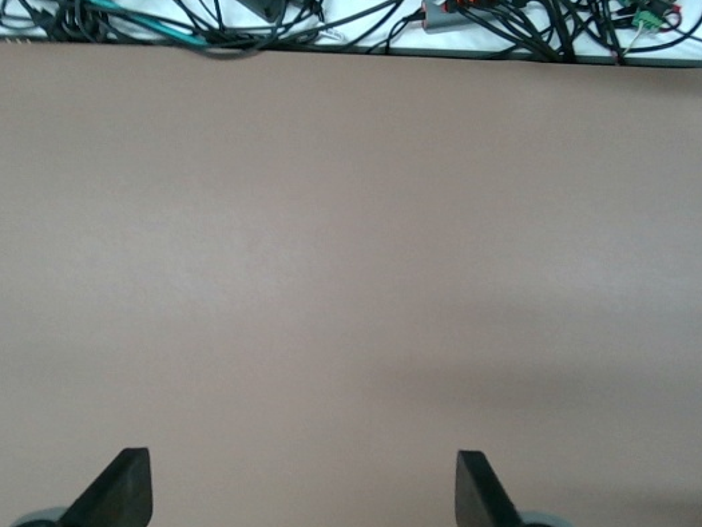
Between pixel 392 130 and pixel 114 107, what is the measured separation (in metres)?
0.316

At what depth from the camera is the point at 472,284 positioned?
577 millimetres

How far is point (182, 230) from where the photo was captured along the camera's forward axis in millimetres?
580

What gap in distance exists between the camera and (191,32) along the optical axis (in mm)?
585

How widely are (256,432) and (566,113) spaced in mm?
495

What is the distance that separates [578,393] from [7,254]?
2.179 ft

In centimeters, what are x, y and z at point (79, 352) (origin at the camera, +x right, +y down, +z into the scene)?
(-31.0, 10.1, 57.6)

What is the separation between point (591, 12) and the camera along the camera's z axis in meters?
0.585

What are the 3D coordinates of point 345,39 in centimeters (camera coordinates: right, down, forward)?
(-0.6, -25.1, 59.0)

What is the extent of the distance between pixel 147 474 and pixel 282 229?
1.464ft

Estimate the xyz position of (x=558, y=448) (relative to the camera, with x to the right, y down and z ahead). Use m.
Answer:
(0.230, 0.206, 0.570)

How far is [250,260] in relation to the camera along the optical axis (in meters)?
0.579

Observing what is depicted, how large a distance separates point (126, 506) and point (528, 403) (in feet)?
1.703

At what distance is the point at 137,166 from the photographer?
58.3 centimetres

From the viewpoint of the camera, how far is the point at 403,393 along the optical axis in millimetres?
573

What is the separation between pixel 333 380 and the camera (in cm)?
57.4

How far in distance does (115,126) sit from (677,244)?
64.0 centimetres

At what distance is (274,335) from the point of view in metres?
0.576
